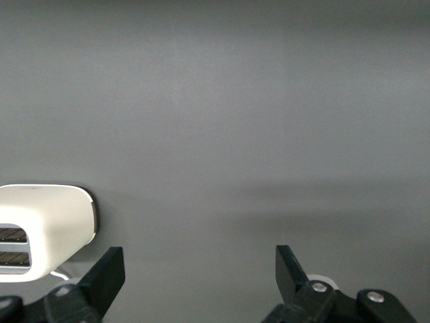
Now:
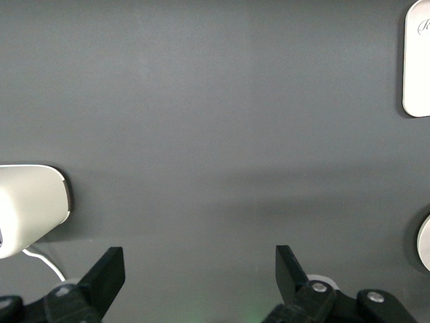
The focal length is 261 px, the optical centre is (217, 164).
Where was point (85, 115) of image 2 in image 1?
[117, 138]
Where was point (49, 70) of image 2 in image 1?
[86, 94]
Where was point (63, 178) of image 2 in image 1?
[91, 200]
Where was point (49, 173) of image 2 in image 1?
[78, 194]
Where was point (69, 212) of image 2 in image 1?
[95, 234]
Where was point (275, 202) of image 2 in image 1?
[305, 235]
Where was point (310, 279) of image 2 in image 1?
on the gripper
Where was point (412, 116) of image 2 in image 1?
out of view
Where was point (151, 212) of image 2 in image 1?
[175, 238]
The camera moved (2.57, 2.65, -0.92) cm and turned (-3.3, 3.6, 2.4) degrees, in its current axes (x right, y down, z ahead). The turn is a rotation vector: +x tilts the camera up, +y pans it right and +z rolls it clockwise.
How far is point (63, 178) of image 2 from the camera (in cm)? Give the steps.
In image 1: (91, 200)
Lens distortion: small
Corrected for the turn = (91, 200) rotated by (3.3, -3.6, -2.4) degrees = (72, 191)
Parallax in y = 191 − 178 = 13 px
Pixels from centre = 191 − 164 = 27 px
Depth = (focal length × move down − pixels from centre × move ahead) / parallax = (261 × 2.65 − 27 × (-0.92)) / 13 = (691.65 − (-24.84)) / 13 = 716.49 / 13 = 55.1 cm
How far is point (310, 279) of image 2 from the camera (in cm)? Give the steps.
In image 1: it moves with the camera, so can't triangulate
Depth by eye ≈ 11.5 cm
